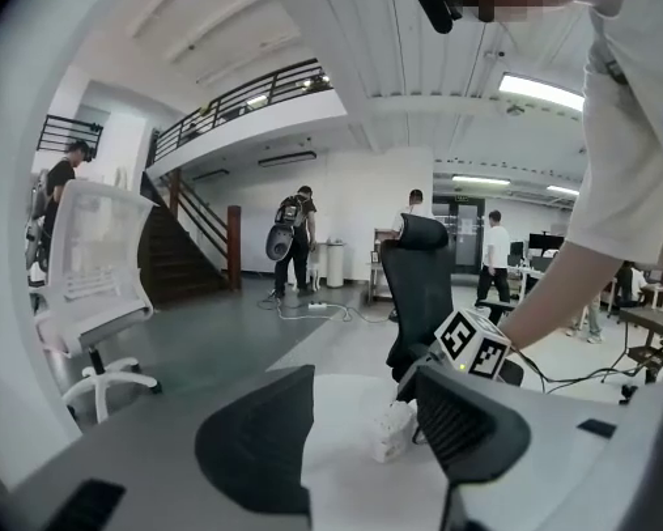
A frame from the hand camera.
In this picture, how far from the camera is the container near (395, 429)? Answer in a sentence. From where the picture was taken, the container near (395, 429) is about 0.215 m away.
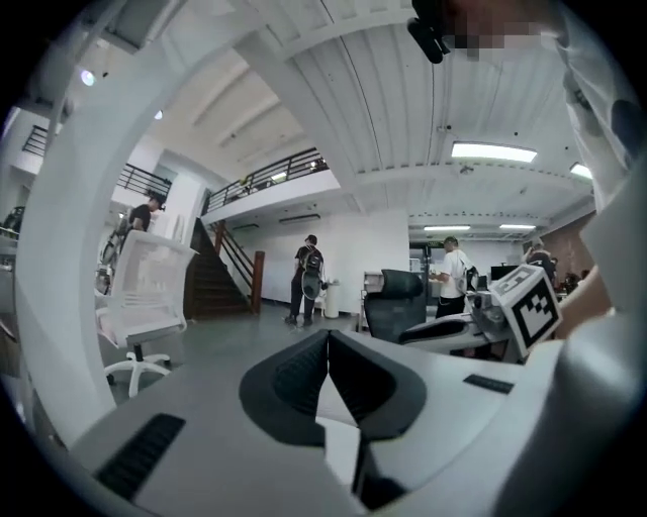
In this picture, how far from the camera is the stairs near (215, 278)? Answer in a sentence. From where the picture was taken, the stairs near (215, 278) is about 2.681 m away.
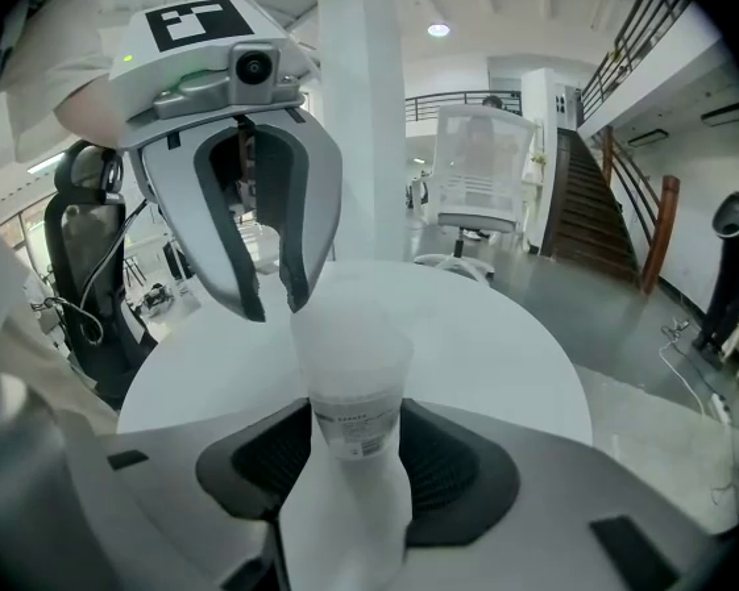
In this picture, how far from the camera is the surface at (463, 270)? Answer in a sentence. From where the picture was taken, the surface at (463, 270) is about 1.113 m away.
